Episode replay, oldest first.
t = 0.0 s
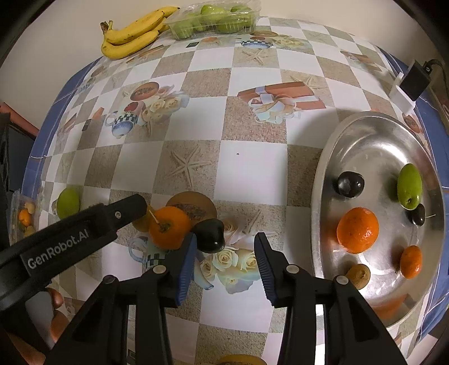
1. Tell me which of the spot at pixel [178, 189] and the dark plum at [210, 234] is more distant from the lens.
The spot at pixel [178, 189].
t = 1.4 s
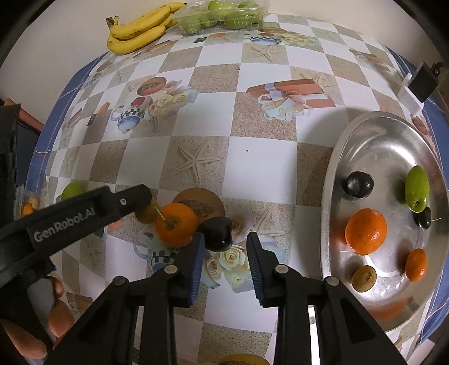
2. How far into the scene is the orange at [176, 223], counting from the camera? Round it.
0.13 meters.
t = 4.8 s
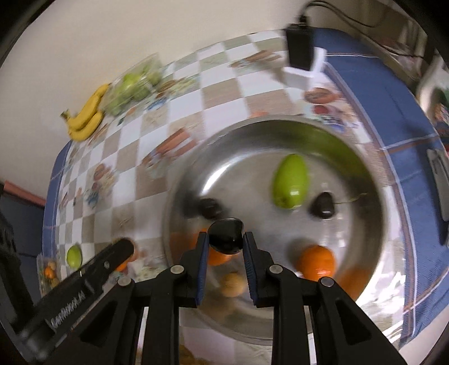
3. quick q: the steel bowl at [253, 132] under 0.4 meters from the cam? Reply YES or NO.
YES.
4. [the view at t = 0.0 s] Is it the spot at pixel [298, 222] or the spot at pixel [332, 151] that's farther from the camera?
The spot at pixel [298, 222].
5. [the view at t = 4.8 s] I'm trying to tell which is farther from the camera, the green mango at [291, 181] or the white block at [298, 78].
The white block.
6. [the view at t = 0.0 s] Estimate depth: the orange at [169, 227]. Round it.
0.13 meters.
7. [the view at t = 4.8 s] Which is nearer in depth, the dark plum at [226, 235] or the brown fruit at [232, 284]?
The dark plum.
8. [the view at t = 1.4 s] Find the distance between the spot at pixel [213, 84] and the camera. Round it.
0.19 meters.
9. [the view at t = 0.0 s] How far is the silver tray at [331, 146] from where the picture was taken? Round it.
0.12 meters.
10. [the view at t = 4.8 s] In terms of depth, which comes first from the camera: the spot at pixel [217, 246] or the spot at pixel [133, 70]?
The spot at pixel [217, 246].
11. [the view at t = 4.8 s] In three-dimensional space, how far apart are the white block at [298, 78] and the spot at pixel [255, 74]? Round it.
0.08 meters.
